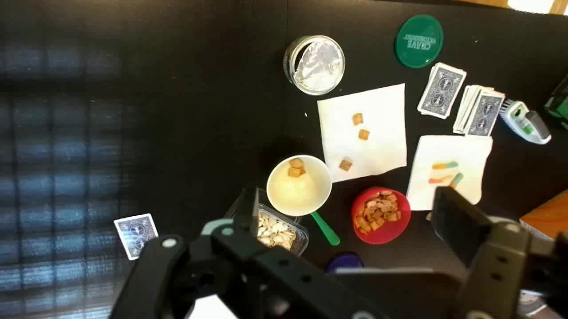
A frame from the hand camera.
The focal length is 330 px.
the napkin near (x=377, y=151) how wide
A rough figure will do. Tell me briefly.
Close to 6 inches.
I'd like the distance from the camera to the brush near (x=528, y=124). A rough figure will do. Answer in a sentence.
I'd estimate 25 inches.
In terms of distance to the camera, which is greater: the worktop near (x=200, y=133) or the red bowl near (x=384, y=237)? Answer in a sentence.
The red bowl is the farther one.
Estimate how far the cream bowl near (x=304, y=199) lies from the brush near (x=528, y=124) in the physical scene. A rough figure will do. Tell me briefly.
19 inches
